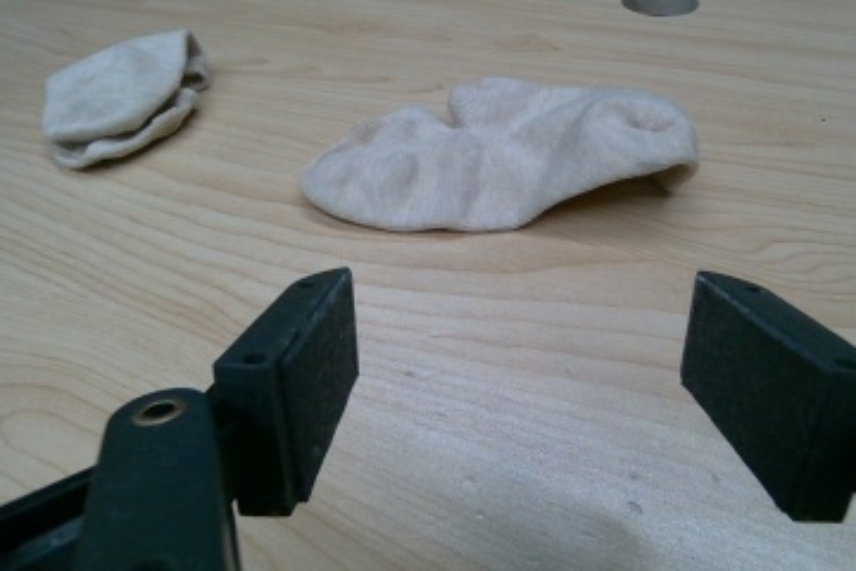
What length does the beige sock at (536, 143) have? Maybe 14.4 centimeters.
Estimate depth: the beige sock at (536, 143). Around 21.3 centimeters.
